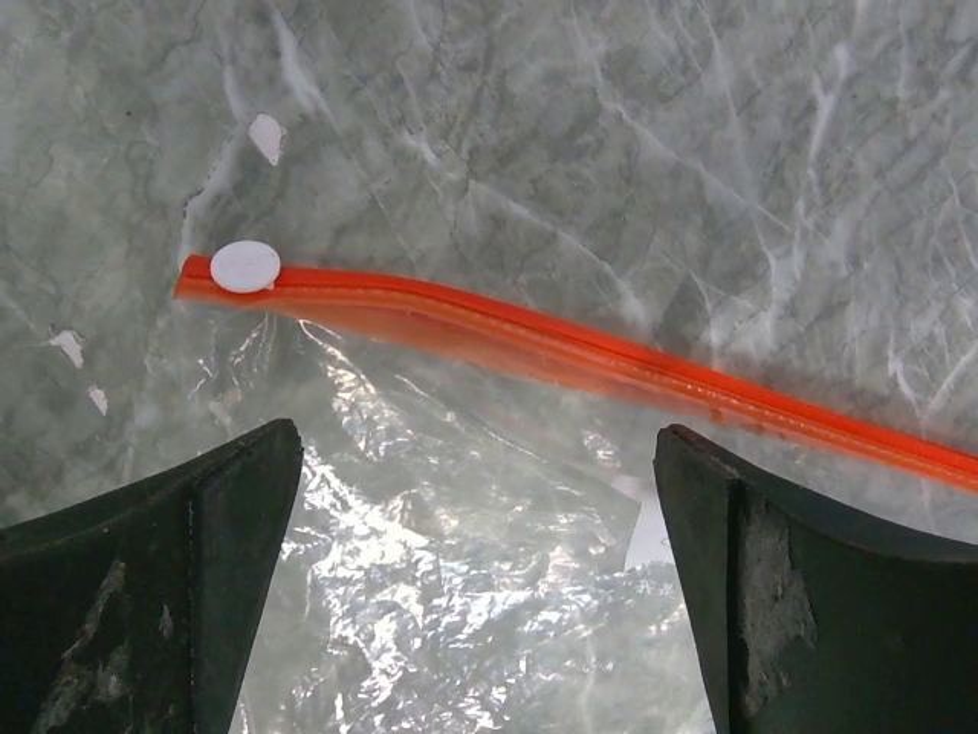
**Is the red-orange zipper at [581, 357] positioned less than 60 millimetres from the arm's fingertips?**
Yes.

